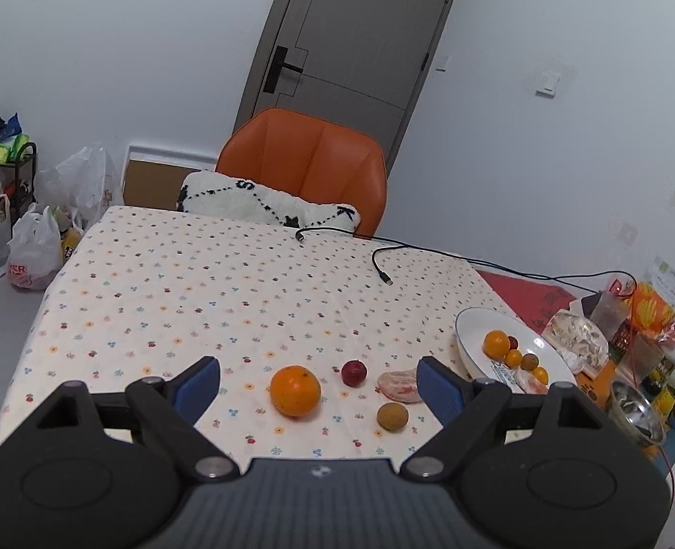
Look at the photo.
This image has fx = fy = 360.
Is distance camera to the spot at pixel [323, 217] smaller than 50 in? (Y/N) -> Y
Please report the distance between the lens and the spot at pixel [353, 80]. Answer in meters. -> around 1.63 m
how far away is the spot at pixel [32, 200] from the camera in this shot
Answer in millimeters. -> around 1265 mm
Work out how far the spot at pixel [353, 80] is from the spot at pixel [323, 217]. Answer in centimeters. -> around 109 cm
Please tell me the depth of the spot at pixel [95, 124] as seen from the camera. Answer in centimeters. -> around 131 cm
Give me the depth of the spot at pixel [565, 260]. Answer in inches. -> around 39 in
